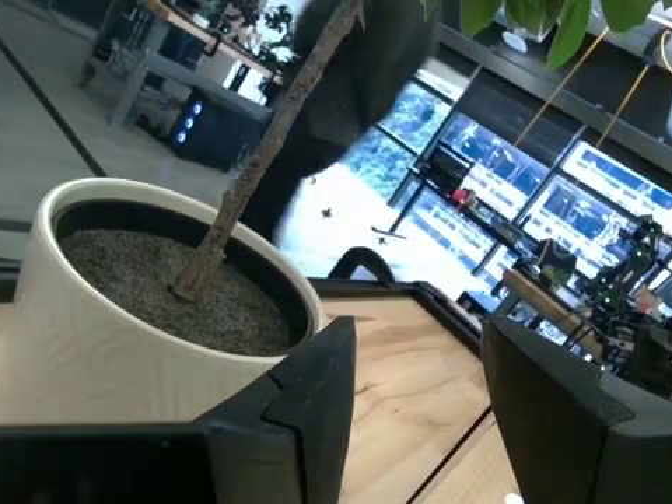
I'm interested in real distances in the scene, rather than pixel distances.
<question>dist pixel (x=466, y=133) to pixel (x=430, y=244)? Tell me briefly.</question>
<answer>I get 1.033 m.</answer>
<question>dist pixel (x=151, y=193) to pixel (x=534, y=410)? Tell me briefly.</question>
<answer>I get 0.225 m.</answer>
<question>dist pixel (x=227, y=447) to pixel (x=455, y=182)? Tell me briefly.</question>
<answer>I get 4.093 m.</answer>
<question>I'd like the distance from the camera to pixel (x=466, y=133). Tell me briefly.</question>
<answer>Roughly 3.940 m.</answer>
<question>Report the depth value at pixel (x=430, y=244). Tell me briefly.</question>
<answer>I'd estimate 3.972 m.</answer>
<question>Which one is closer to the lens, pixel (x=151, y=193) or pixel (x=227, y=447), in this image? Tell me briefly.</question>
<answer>Pixel (x=227, y=447), by the look of it.</answer>
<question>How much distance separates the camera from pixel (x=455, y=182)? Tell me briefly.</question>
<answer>Depth: 3.939 m.</answer>
